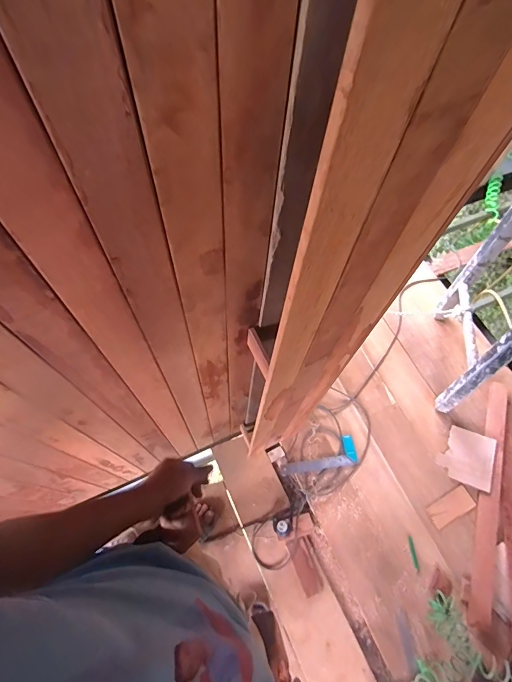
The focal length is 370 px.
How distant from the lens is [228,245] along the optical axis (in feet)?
1.514

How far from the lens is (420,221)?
39.7 centimetres

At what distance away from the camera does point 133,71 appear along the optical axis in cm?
25.8

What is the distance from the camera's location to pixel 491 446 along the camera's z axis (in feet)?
4.751

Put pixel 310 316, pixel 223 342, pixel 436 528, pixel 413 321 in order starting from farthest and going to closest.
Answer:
pixel 413 321, pixel 436 528, pixel 223 342, pixel 310 316

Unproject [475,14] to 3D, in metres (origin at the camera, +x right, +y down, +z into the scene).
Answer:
(0.123, -0.183, 0.206)

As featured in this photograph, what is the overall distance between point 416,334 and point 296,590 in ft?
3.753

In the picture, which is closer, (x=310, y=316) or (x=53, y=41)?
(x=53, y=41)

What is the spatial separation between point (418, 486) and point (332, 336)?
1103mm

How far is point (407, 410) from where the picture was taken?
1.547 meters

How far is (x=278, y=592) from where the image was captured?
47.98 inches

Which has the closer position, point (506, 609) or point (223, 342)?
point (223, 342)

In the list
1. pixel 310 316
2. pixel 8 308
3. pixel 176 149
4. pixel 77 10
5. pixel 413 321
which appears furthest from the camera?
pixel 413 321

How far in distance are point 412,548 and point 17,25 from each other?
1.544m

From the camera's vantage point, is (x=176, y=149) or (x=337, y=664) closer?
(x=176, y=149)

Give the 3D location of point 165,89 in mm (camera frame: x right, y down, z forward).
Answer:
(-69, -190, 278)

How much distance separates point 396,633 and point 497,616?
1.138 feet

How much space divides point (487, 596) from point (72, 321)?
1.542 m

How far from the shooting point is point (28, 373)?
514 mm

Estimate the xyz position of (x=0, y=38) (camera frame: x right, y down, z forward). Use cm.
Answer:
(-15.3, -18.1, 22.1)

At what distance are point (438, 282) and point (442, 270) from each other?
16.0cm

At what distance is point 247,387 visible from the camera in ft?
3.306

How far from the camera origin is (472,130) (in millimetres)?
297
